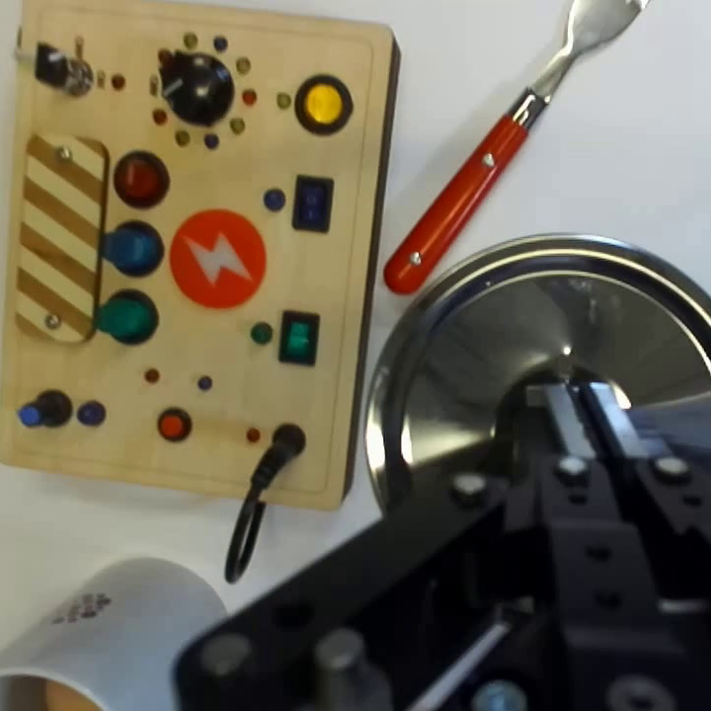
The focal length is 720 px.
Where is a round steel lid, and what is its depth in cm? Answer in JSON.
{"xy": [575, 316], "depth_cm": 19.2}
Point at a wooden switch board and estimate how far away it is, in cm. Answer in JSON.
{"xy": [224, 337], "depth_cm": 30.6}
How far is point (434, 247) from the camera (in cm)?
31.3
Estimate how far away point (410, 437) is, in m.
0.194
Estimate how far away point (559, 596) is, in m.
0.091
